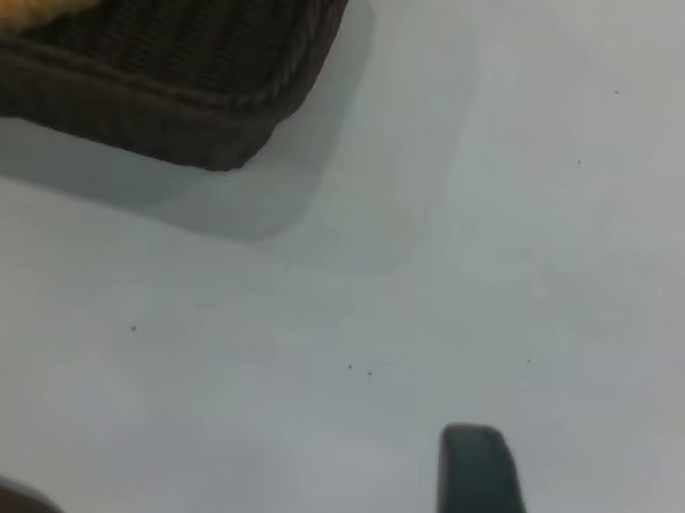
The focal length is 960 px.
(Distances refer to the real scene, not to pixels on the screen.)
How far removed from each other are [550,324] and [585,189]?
3.43 inches

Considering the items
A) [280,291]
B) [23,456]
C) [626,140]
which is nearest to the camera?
[23,456]

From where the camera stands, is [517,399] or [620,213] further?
[620,213]

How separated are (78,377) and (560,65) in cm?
32.6

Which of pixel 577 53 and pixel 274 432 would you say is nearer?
pixel 274 432

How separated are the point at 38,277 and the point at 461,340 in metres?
0.211

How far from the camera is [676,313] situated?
493 mm

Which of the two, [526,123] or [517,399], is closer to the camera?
[517,399]

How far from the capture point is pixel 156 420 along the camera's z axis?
44.3 centimetres

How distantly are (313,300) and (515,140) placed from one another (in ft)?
0.503

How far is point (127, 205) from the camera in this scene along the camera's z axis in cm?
50.1

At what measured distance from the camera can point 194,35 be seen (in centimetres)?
55.4

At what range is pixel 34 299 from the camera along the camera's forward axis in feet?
1.540

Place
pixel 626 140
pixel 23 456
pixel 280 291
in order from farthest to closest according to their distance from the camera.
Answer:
1. pixel 626 140
2. pixel 280 291
3. pixel 23 456

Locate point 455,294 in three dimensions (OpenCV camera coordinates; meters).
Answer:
(0.057, 0.019, 0.489)

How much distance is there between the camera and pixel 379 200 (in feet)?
1.689

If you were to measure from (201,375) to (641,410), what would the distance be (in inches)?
8.20

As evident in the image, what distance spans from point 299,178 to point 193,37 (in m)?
0.111

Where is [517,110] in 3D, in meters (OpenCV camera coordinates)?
(0.099, -0.083, 0.553)

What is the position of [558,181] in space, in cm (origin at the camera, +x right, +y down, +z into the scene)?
(11.7, -4.1, 53.0)

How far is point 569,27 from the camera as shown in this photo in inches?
23.18

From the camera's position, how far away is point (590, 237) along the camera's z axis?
0.513 metres

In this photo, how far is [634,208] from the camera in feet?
1.719
